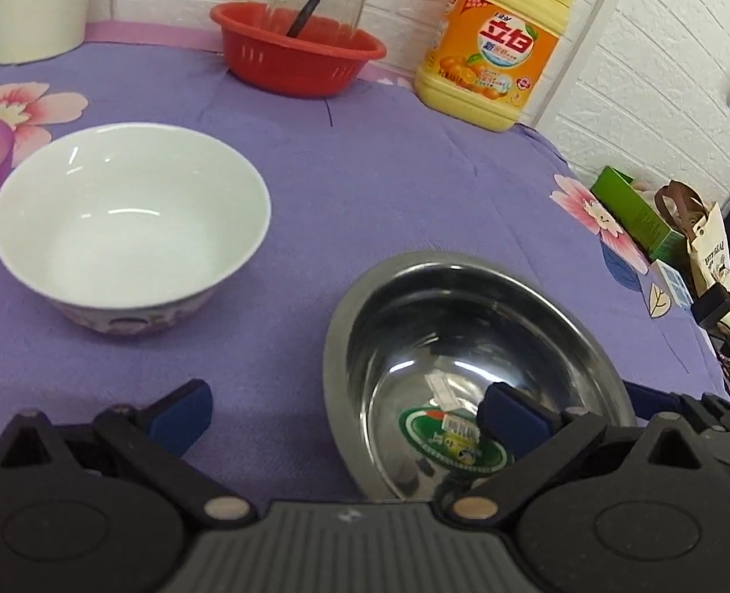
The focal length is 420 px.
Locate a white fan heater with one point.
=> No white fan heater in view.
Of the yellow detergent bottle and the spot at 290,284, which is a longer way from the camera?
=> The yellow detergent bottle.
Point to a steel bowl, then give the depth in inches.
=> 454,325, 7.3 inches
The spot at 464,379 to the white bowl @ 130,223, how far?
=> Approximately 6.7 inches.
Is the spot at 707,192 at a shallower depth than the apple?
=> Not in the image.
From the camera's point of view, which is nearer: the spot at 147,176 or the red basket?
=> The spot at 147,176.
